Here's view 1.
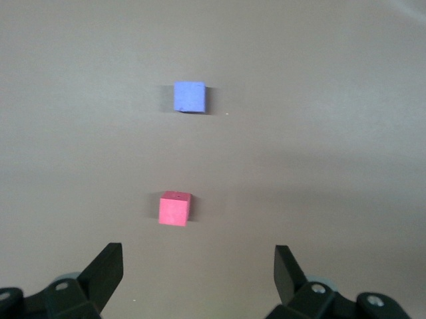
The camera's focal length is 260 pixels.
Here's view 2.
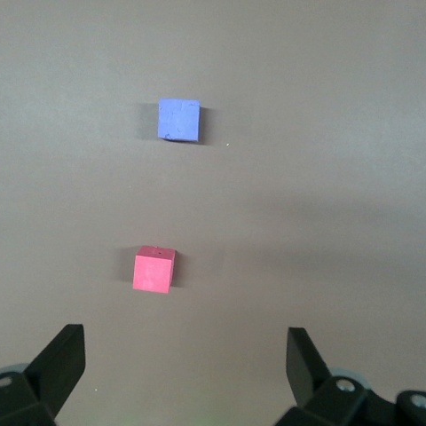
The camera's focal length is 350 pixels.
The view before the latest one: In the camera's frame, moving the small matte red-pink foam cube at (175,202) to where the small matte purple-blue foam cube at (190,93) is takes 3.6cm to the right, 22.9cm up and 4.0cm back.
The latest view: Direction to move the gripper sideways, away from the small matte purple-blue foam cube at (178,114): right.
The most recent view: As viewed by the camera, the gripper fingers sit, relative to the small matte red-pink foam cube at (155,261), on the right.
